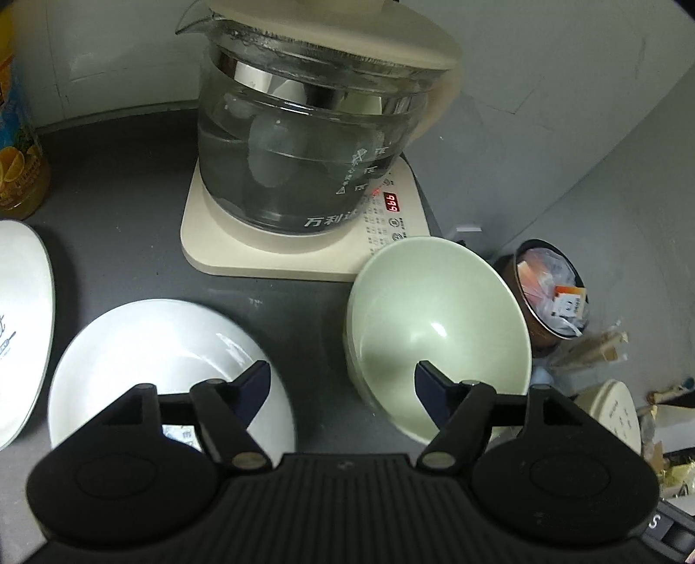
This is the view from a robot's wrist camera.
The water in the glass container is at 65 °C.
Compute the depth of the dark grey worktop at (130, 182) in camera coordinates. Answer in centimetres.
24.5
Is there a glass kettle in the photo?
Yes, a glass kettle is standing on its base at the back.
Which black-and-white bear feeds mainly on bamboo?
The giant panda
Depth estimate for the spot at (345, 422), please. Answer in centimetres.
22.5
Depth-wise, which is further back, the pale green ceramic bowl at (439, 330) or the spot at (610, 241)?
spot at (610, 241)
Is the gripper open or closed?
It is open.
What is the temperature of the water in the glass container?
The water is at 65 °C.
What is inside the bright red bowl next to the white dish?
The bowl next to the white dish is pale green, not red, and it looks empty.
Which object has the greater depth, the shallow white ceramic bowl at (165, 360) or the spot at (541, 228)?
spot at (541, 228)
